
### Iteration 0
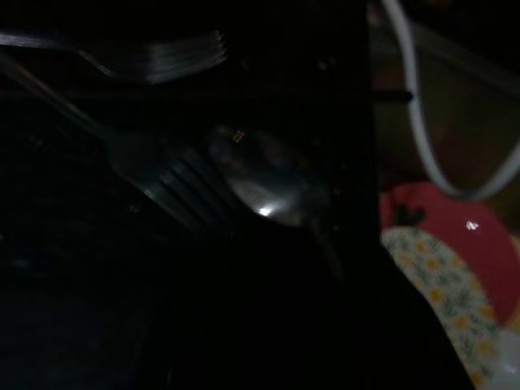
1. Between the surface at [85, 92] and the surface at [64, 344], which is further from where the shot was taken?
the surface at [85, 92]
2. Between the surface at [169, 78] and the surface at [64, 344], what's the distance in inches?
4.9 in
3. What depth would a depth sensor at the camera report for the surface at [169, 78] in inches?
6.6 in
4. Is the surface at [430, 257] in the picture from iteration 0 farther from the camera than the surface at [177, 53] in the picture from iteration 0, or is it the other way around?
the surface at [430, 257] in the picture from iteration 0
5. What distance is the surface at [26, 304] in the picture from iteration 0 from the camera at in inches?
4.0 in

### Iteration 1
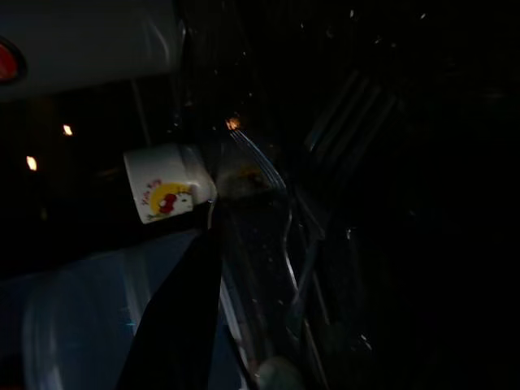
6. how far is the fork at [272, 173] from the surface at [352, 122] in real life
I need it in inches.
3.3 in
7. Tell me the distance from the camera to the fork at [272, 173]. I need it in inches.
7.2 in
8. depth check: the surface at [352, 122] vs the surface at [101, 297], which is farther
the surface at [101, 297]

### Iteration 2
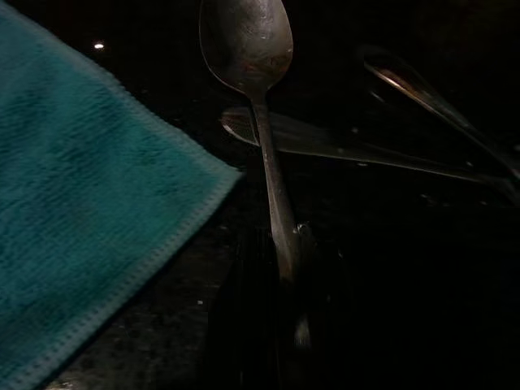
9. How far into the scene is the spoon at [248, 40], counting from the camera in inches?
5.6 in
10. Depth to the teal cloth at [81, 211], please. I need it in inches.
4.6 in
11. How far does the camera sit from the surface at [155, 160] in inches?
5.2 in
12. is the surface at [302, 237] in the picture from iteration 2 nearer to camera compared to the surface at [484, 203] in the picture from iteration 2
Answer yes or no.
yes

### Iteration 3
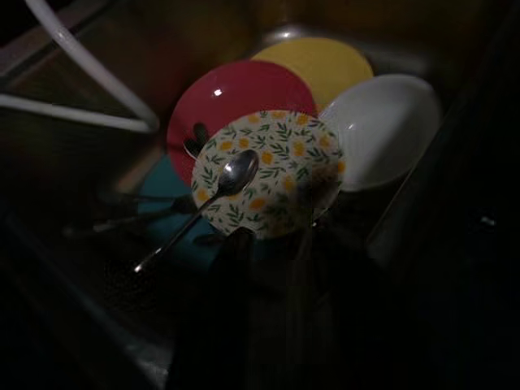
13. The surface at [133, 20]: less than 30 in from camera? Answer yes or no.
yes

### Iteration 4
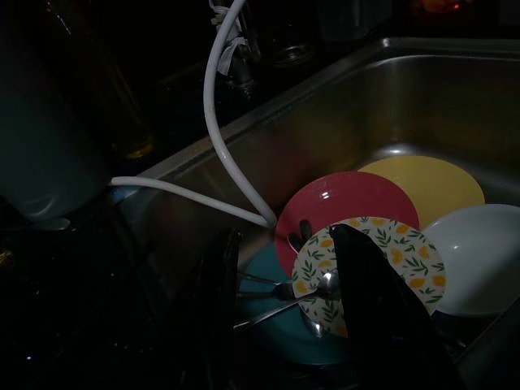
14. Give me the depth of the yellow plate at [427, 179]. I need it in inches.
21.8 in
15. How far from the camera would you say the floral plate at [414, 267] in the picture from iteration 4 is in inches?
16.4 in
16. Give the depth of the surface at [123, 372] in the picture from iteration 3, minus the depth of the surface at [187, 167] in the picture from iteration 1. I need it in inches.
-8.6 in
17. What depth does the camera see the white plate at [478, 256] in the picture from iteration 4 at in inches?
16.2 in
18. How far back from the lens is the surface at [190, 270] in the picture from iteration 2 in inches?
4.6 in
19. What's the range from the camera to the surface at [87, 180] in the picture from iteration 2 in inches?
4.8 in
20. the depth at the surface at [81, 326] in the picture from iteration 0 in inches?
4.0 in
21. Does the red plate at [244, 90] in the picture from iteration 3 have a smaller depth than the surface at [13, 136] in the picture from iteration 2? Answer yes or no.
no
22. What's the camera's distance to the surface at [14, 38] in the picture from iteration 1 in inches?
10.7 in
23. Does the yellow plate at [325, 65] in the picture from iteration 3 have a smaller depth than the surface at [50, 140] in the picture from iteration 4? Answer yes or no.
no
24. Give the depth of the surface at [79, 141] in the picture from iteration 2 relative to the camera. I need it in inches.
5.0 in
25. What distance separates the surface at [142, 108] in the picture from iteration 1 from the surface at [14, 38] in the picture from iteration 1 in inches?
7.7 in
